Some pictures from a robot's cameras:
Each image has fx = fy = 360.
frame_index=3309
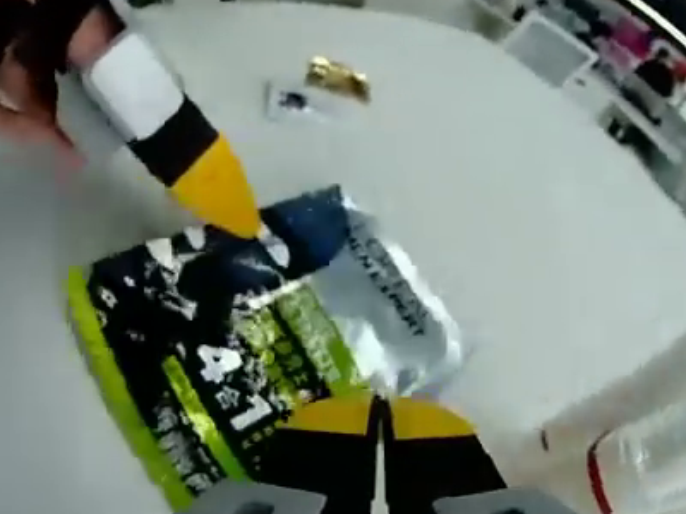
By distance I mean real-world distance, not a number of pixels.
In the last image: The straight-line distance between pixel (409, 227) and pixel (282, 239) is 0.09 m.
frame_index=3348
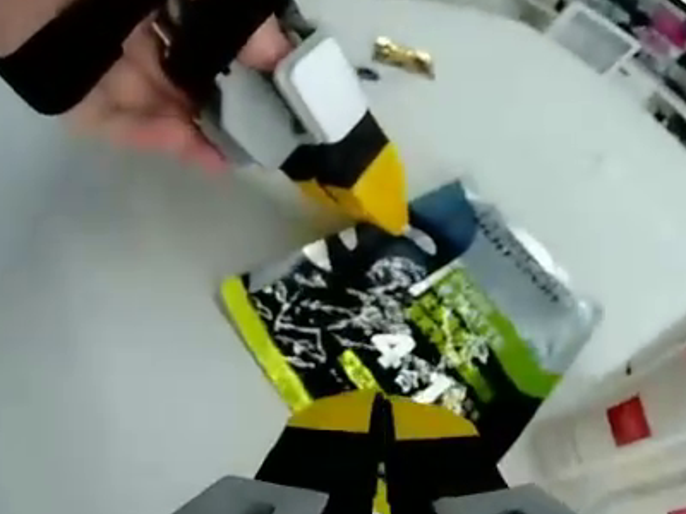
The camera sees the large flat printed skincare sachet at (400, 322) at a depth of 0.14 m.
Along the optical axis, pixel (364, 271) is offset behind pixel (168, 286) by 0.02 m.
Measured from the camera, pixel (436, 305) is 0.15 m away.
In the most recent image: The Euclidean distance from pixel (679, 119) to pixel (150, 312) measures 2.62 m.
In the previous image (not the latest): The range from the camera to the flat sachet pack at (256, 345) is 0.14 m.
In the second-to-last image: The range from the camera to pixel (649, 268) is 0.32 m.
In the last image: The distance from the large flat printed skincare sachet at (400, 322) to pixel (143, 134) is 0.12 m.
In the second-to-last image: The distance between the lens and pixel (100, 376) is 0.11 m.
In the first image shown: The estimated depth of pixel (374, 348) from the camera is 0.15 m.
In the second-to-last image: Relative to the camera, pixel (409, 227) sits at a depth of 0.22 m.
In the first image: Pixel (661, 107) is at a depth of 2.08 m.
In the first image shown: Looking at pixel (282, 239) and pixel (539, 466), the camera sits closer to pixel (539, 466).
